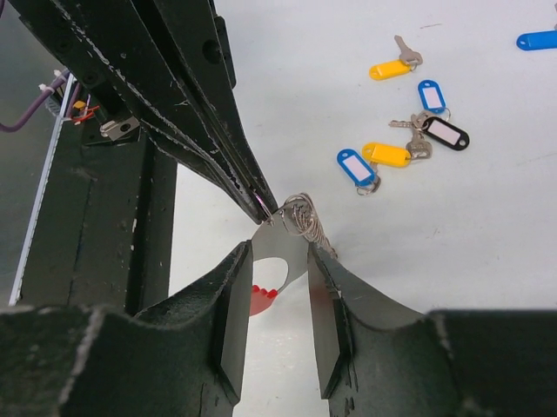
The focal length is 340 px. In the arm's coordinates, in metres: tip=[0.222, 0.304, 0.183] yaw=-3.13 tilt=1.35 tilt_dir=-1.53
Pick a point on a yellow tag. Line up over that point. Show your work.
Yellow tag: pixel (393, 69)
Spot straight below the gripper: (305, 313)
Gap right in the picture ≈ 0.111 m
Gap up in the picture ≈ 0.265 m
Picture right, in the arm's axes = (cos(yaw), sin(yaw)) = (cos(-3.13), sin(-3.13)) = (-1.000, -0.012)
Picture up, in the arm's axes = (-sin(yaw), cos(yaw)) = (0.012, -1.000)
Move = gap right · picture right + gap up · picture up = 0.111 · (-1.000, -0.012) + 0.265 · (0.012, -1.000) = (-0.108, -0.266) m
New position = tip + move = (0.222, 0.304) + (-0.108, -0.266) = (0.114, 0.038) m
Distance to move = √((-0.108)² + (-0.266)²) = 0.287 m
Lined up before moving (within 0.02 m)? 0.287 ≥ 0.02, so no
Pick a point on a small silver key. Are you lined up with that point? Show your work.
Small silver key: pixel (409, 56)
Spot straight below the gripper: (305, 313)
Gap right in the picture ≈ 0.130 m
Gap up in the picture ≈ 0.281 m
Picture right, in the arm's axes = (cos(yaw), sin(yaw)) = (cos(-3.13), sin(-3.13)) = (-1.000, -0.012)
Picture up, in the arm's axes = (-sin(yaw), cos(yaw)) = (0.012, -1.000)
Move = gap right · picture right + gap up · picture up = 0.130 · (-1.000, -0.012) + 0.281 · (0.012, -1.000) = (-0.127, -0.283) m
New position = tip + move = (0.222, 0.304) + (-0.127, -0.283) = (0.095, 0.021) m
Distance to move = √((-0.127)² + (-0.283)²) = 0.310 m
Lined up (within 0.02 m)? 0.310 ≥ 0.02, so no
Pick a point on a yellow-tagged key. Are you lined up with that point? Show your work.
Yellow-tagged key: pixel (374, 152)
Spot straight below the gripper: (305, 313)
Gap right in the picture ≈ 0.077 m
Gap up in the picture ≈ 0.155 m
Picture right, in the arm's axes = (cos(yaw), sin(yaw)) = (cos(-3.13), sin(-3.13)) = (-1.000, -0.012)
Picture up, in the arm's axes = (-sin(yaw), cos(yaw)) = (0.012, -1.000)
Move = gap right · picture right + gap up · picture up = 0.077 · (-1.000, -0.012) + 0.155 · (0.012, -1.000) = (-0.075, -0.156) m
New position = tip + move = (0.222, 0.304) + (-0.075, -0.156) = (0.147, 0.148) m
Distance to move = √((-0.075)² + (-0.156)²) = 0.173 m
Lined up (within 0.02 m)? 0.173 ≥ 0.02, so no
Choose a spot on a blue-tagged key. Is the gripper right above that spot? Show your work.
Blue-tagged key: pixel (430, 90)
Spot straight below the gripper: (305, 313)
Gap right in the picture ≈ 0.145 m
Gap up in the picture ≈ 0.229 m
Picture right, in the arm's axes = (cos(yaw), sin(yaw)) = (cos(-3.13), sin(-3.13)) = (-1.000, -0.012)
Picture up, in the arm's axes = (-sin(yaw), cos(yaw)) = (0.012, -1.000)
Move = gap right · picture right + gap up · picture up = 0.145 · (-1.000, -0.012) + 0.229 · (0.012, -1.000) = (-0.142, -0.231) m
New position = tip + move = (0.222, 0.304) + (-0.142, -0.231) = (0.080, 0.073) m
Distance to move = √((-0.142)² + (-0.231)²) = 0.271 m
Lined up (within 0.02 m)? 0.271 ≥ 0.02, so no
